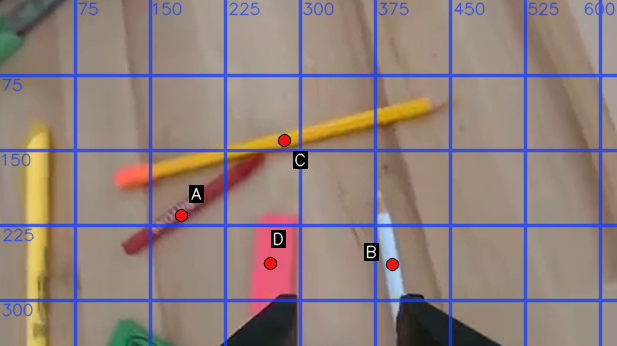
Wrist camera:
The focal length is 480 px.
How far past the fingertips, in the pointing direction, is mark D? Approximately 116 millimetres
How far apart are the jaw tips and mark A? Approximately 162 millimetres
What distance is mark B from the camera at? Approximately 219 millimetres
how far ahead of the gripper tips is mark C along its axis Approximately 145 millimetres
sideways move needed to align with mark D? Left: 28 millimetres
